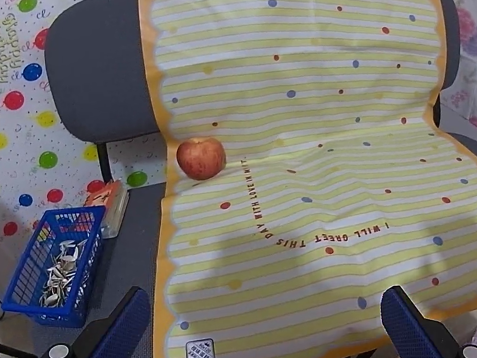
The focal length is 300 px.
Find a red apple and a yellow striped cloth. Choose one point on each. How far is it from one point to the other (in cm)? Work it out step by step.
Red apple: pixel (200, 158), depth ≈ 45.4 cm
Yellow striped cloth: pixel (309, 170), depth ≈ 47.9 cm
Offset in the image plane ≈ 17.5 cm
Depth offset = 47.9 − 45.4 = 2.5 cm
Straight-line distance = √(offset in the image plane² + depth offset²) = √(17.5² + 2.5²) = 17.7 cm
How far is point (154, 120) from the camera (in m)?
0.462
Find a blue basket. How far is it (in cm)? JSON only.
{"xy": [58, 266], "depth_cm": 32.2}
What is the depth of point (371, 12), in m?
0.430
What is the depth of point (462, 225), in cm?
34.9
